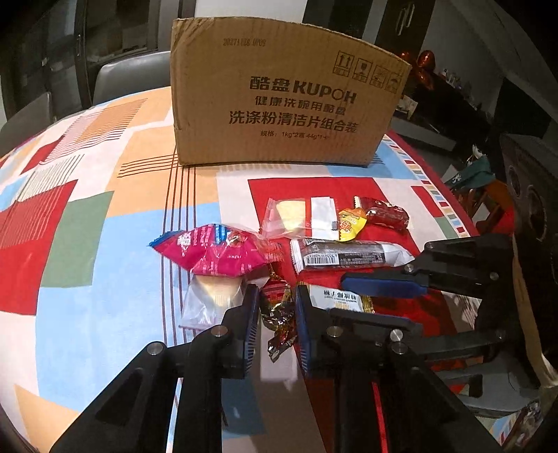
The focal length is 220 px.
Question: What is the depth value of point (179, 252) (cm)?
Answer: 11.0 centimeters

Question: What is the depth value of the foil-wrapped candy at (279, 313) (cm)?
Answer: 12.1 centimeters

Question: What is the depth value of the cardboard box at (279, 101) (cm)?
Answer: 16.3 centimeters

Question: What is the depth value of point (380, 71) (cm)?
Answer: 14.2 centimeters

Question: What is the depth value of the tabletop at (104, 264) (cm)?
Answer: 12.7 centimeters

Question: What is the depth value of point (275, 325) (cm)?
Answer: 12.1 centimeters

